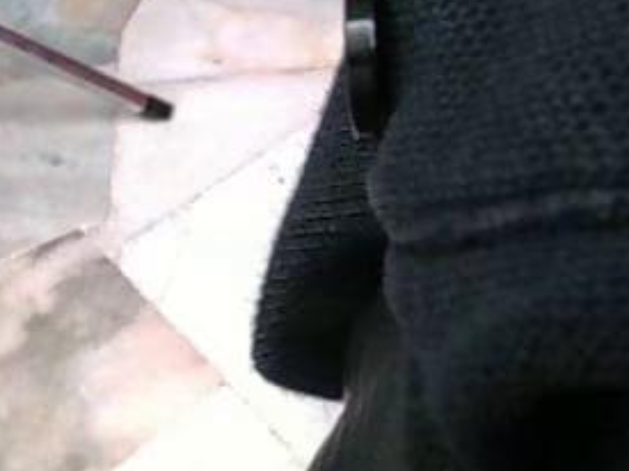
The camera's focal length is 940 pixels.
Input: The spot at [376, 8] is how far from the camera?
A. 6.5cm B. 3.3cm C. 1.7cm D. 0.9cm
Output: A
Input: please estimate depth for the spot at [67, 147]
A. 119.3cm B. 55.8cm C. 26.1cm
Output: A
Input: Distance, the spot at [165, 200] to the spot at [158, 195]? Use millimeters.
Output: 12mm
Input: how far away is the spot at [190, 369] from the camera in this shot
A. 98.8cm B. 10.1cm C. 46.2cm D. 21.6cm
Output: A
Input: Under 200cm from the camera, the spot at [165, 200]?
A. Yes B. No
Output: A
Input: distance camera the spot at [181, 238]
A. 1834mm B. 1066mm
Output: B
